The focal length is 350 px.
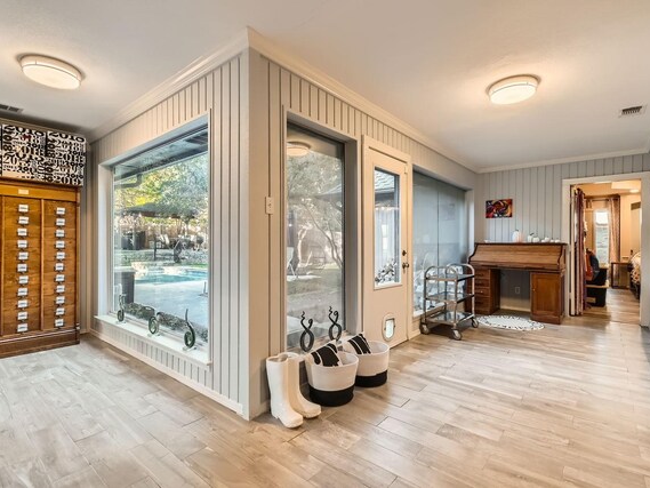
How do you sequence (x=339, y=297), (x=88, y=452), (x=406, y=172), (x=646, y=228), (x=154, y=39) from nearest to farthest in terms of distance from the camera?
1. (x=88, y=452)
2. (x=154, y=39)
3. (x=339, y=297)
4. (x=406, y=172)
5. (x=646, y=228)

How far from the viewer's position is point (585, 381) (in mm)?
2898

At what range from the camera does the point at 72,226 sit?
13.5 feet

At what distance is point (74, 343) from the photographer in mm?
3993

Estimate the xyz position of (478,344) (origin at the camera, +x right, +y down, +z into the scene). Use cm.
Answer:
(173, 114, 394)

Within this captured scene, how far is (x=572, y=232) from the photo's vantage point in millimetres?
5509

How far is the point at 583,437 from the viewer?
2067 mm

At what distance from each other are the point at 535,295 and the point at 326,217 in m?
3.87

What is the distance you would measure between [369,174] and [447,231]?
2.67 m

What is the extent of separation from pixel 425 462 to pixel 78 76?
11.9 feet

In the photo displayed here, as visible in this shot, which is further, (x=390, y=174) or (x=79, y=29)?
(x=390, y=174)

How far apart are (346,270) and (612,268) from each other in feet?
29.4

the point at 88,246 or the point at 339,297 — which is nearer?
the point at 339,297

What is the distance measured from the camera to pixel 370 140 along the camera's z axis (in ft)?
11.3

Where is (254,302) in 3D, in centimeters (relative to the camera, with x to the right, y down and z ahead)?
(-47, 39, 232)

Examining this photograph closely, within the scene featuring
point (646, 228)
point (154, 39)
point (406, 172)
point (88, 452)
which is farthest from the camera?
point (646, 228)

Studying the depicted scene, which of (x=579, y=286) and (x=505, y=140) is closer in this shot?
(x=505, y=140)

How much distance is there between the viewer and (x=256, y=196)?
235 centimetres

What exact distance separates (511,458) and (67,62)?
12.8ft

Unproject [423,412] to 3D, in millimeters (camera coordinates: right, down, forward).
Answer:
(670, 1144, 2375)

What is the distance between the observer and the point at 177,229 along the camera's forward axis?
11.2ft

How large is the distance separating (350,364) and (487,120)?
3046 millimetres

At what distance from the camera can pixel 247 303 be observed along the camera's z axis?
2294mm
